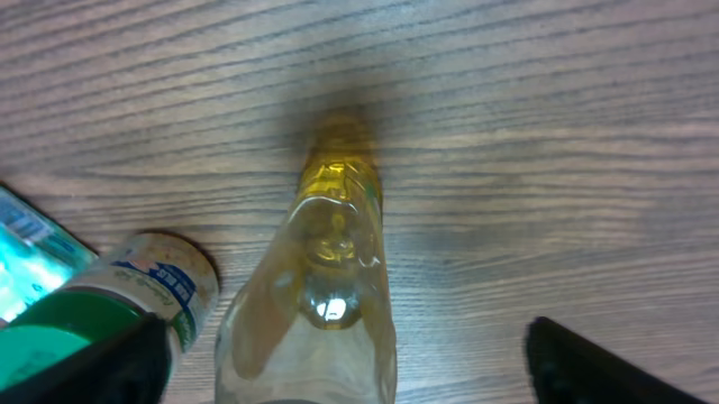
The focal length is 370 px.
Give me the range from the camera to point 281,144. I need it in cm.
roughly 19.1 centimeters
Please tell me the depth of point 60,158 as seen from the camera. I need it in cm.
roughly 19.7 centimeters
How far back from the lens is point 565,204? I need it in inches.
roughly 7.8 inches
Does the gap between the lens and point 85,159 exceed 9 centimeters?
yes
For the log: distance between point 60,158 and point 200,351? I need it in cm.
roughly 14.2 centimeters
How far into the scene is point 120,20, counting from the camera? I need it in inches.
roughly 6.8 inches
